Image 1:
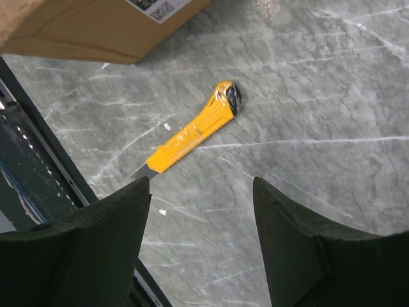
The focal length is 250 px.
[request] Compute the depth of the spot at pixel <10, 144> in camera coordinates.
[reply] It's roughly 314 millimeters from the lens.
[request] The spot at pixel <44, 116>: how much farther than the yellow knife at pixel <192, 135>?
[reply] My estimate is 42 millimeters.
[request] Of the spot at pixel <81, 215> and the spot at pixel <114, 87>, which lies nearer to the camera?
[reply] It looks like the spot at pixel <81, 215> is nearer.
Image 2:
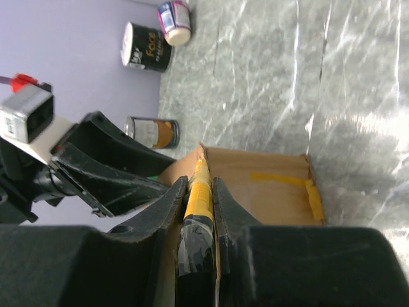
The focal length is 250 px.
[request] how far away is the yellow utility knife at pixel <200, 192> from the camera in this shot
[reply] Roughly 115 millimeters.
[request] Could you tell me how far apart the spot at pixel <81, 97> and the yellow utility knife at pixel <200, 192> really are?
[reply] Straight line: 638 millimeters.
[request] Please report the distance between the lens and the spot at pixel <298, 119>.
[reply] Roughly 300 millimeters.
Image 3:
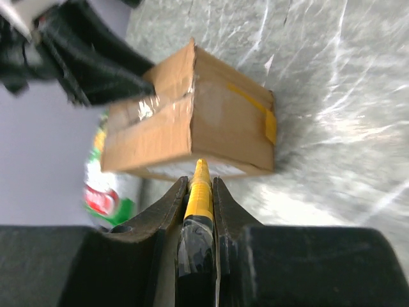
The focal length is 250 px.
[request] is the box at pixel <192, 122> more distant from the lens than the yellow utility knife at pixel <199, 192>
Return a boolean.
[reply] true
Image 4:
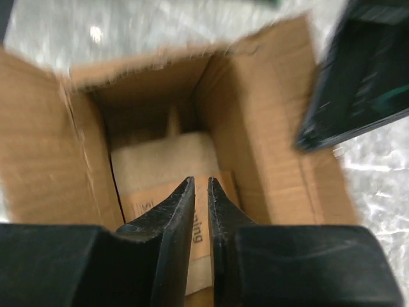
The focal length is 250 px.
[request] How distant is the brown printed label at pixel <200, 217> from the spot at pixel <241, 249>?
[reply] Approximately 208 millimeters.
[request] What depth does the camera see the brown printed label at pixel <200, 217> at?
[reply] I'd estimate 234 millimeters.
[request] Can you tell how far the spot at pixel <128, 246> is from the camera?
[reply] Maybe 43 millimeters.
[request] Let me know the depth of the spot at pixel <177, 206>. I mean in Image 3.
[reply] Maybe 100 millimeters.
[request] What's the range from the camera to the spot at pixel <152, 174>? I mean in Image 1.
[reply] I'd say 290 millimeters.
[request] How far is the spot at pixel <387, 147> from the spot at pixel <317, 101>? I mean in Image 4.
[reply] They're about 329 millimeters apart.
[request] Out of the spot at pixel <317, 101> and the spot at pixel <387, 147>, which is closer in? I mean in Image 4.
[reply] The spot at pixel <317, 101> is nearer the lens.
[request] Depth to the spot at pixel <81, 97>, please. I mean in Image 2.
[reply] Approximately 640 millimeters.
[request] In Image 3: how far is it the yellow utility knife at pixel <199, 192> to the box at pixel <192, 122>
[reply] Around 120 millimeters, point to point.
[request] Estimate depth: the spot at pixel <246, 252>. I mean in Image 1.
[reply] Roughly 300 millimeters.
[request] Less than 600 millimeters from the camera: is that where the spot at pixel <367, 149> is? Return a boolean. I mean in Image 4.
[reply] true
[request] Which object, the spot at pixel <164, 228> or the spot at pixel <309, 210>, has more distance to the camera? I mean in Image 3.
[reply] The spot at pixel <309, 210> is further away.
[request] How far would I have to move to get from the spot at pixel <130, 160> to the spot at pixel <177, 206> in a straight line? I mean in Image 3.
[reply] Around 216 millimeters, point to point.
